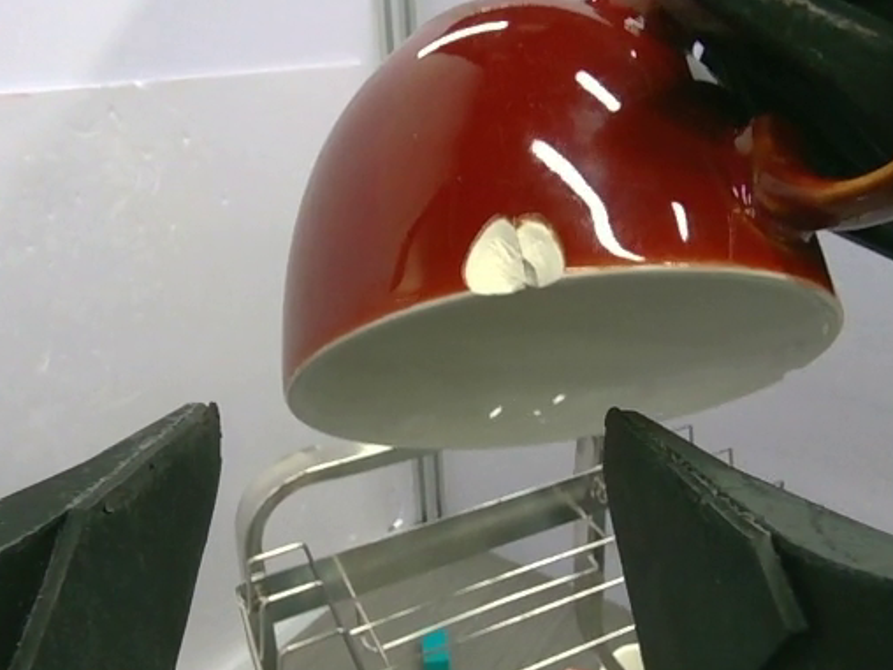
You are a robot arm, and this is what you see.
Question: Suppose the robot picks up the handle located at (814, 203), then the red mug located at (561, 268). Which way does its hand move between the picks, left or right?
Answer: Left.

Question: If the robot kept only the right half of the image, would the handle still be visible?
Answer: Yes.

